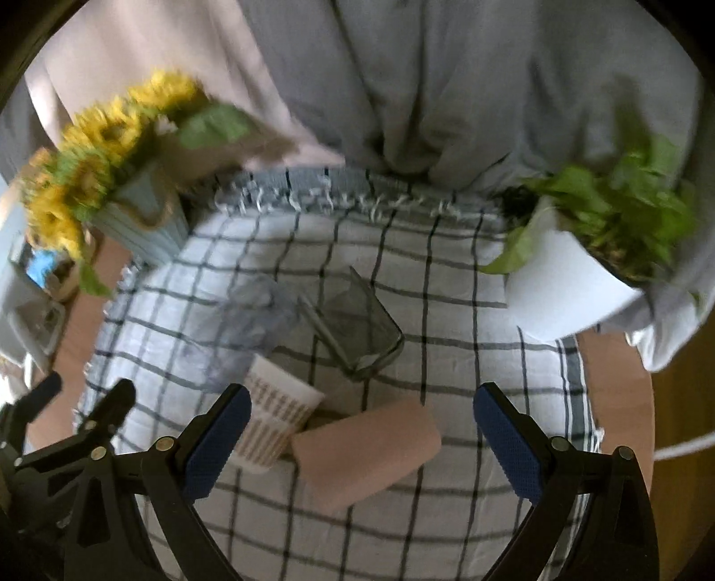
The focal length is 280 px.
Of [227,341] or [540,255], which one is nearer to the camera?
[540,255]

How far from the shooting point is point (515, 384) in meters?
0.234

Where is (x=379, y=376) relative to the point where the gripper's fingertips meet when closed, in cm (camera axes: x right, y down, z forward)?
(1.7, 3.4, 12.3)

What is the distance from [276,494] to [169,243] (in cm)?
35.7

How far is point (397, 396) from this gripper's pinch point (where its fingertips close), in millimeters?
128

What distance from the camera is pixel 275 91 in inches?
9.06

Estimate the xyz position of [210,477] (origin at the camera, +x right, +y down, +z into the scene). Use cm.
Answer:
(-4.7, 5.6, 6.5)

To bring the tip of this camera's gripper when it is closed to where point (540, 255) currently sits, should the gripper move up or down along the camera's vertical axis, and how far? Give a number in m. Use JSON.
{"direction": "up", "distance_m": 0.081}

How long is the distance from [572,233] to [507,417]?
192 millimetres

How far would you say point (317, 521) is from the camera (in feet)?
0.604

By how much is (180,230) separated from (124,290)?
6.02 inches

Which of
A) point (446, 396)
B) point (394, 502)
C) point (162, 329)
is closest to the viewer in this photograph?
point (394, 502)

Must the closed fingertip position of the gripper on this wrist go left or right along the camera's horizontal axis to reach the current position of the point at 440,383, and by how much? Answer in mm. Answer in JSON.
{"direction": "right", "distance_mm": 76}

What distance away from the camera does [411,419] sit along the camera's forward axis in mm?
217

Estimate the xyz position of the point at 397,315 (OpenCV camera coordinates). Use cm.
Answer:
(3.9, 1.4, 28.2)

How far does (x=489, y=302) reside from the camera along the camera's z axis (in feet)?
0.923

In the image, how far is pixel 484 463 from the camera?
20.0 centimetres

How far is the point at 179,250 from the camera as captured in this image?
13.95 inches

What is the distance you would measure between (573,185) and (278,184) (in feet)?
1.127

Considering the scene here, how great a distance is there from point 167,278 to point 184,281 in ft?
0.134

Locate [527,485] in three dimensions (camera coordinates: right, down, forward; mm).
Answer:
(50, 55, 57)

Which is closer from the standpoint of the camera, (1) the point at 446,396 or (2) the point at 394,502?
(2) the point at 394,502

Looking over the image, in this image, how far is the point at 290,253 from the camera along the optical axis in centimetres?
33.3

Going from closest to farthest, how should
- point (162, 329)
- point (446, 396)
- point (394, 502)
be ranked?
point (394, 502)
point (446, 396)
point (162, 329)

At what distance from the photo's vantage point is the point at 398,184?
12.97 inches

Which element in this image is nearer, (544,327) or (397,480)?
(397,480)

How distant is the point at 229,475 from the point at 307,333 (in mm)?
171
